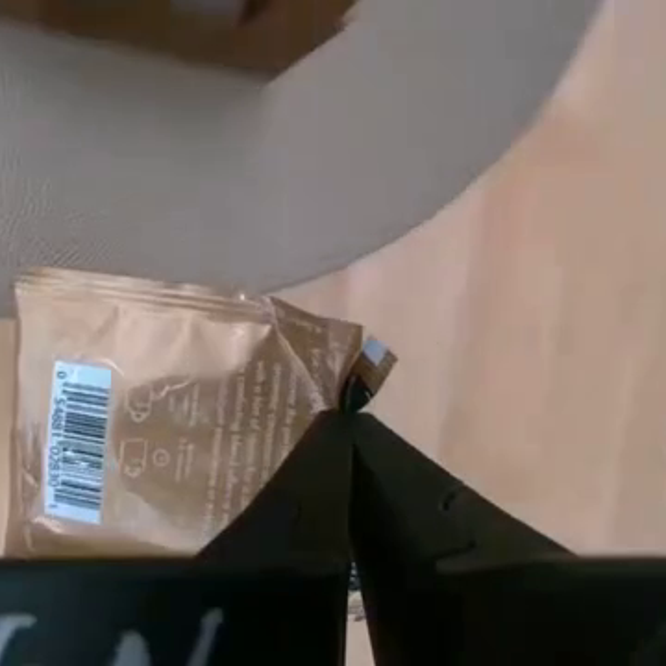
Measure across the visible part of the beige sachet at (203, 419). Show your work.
Actual span ≈ 5.0 cm
Edge pixels: (17, 411), (307, 424)
Apparent span = √((307 - 17)² + (424 - 411)²) = 290 px
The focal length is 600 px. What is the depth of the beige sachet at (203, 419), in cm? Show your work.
Distance from the camera = focal length × actual span / apparent span = 600 × 5.0 / 290 = 10.3 cm
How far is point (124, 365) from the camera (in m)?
0.10
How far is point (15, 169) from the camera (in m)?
0.14
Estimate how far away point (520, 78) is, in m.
0.20
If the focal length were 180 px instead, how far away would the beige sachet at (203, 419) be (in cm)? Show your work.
Distance from the camera = focal length × actual span / apparent span = 180 × 5.0 / 290 = 3.1 cm
